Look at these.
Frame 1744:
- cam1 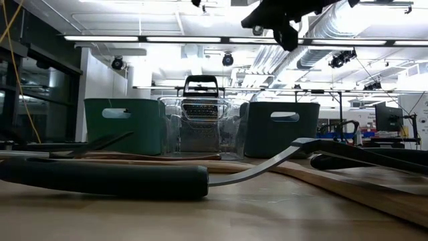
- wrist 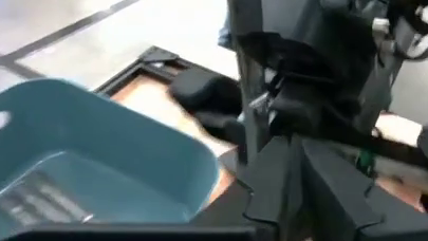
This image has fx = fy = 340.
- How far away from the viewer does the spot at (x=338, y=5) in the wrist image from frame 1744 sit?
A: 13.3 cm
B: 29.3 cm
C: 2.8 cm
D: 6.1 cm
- A
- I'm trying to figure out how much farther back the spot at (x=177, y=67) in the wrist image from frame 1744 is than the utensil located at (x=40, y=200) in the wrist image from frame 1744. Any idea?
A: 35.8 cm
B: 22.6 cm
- B
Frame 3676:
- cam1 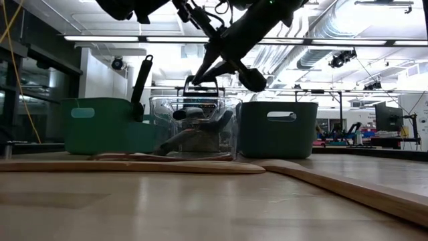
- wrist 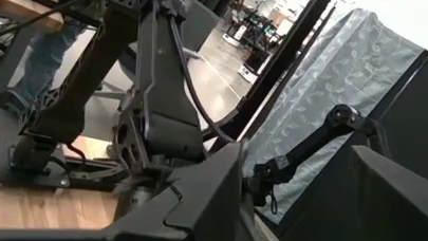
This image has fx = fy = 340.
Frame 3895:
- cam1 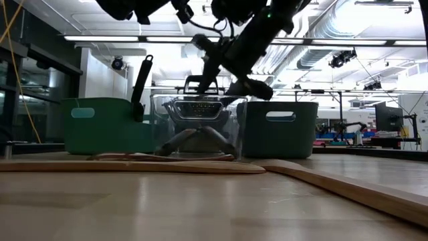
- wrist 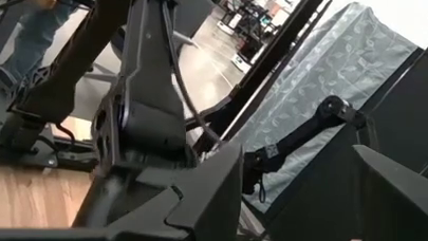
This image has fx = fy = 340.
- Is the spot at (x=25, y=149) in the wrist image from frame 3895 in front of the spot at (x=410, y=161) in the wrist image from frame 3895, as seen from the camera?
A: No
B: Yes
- B
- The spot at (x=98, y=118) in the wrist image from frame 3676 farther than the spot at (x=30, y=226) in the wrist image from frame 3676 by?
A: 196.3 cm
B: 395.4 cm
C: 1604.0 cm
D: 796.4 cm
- A
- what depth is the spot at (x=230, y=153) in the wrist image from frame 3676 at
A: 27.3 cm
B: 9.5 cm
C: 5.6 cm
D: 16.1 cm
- B
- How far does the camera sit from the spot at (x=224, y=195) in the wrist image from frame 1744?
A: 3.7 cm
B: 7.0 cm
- B
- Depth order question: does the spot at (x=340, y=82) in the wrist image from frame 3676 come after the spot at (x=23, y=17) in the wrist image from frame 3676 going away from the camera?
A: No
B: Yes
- B
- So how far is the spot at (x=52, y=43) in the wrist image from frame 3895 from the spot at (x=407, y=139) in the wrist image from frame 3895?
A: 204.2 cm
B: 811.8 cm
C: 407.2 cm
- A
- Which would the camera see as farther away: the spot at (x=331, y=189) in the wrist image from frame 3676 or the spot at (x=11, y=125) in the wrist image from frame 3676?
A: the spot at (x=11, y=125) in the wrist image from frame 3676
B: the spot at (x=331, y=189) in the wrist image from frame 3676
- B
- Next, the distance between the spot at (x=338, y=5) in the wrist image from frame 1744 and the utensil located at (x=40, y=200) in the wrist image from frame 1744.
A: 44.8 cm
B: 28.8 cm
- A
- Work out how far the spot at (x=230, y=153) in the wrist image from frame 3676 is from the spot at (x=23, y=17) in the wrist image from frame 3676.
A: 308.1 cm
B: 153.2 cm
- B
